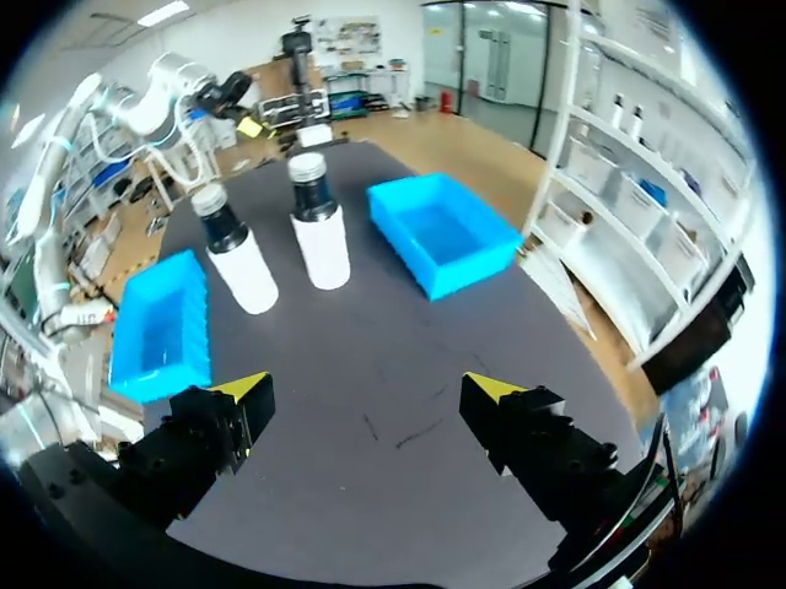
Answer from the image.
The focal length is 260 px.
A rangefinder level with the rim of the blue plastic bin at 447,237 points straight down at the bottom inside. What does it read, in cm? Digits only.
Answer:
6.9
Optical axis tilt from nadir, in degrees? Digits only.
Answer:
36
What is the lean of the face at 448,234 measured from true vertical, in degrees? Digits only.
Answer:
88
